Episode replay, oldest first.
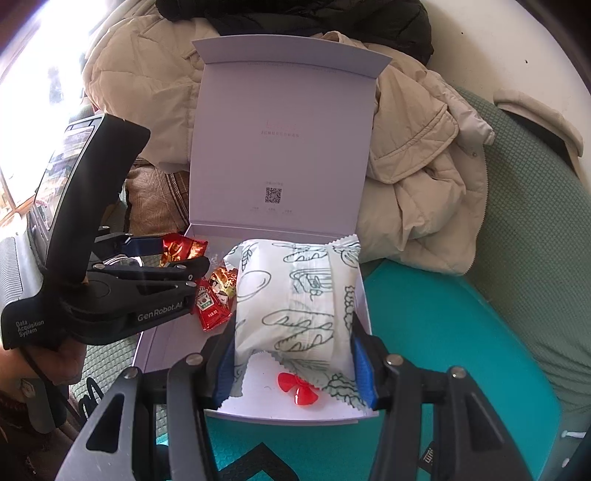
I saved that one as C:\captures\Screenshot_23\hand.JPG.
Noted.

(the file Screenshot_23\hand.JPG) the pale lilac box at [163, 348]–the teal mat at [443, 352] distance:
370 millimeters
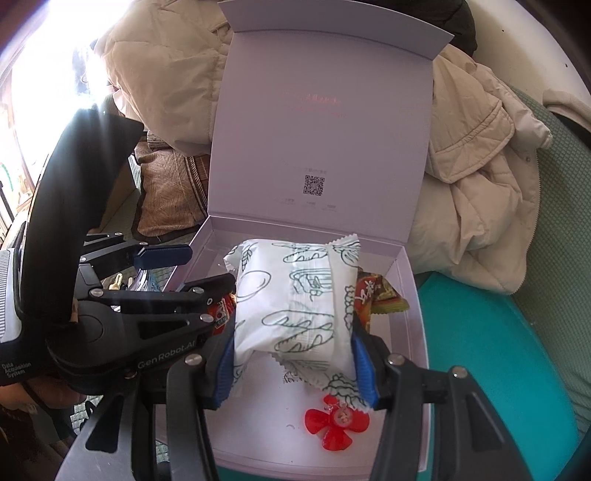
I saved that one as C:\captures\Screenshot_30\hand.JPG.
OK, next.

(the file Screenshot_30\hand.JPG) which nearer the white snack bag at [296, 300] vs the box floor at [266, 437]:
the white snack bag
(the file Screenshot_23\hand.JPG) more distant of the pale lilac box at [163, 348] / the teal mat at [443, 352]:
the teal mat
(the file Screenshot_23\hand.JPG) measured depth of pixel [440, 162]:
286 millimeters
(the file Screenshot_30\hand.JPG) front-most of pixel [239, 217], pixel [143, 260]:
pixel [143, 260]
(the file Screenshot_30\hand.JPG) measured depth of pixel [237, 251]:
137 millimeters
